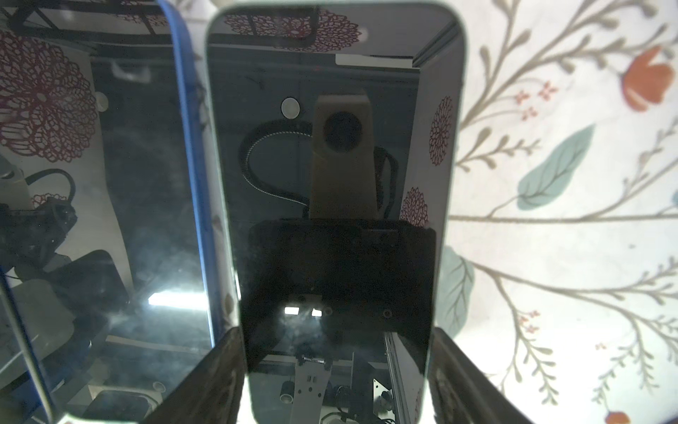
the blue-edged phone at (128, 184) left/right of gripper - Left
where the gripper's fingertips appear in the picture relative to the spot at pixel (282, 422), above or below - Above
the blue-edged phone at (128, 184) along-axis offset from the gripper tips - 0.008 m
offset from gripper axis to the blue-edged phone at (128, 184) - Left 0.064 m, up 0.060 m
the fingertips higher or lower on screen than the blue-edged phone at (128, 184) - Lower
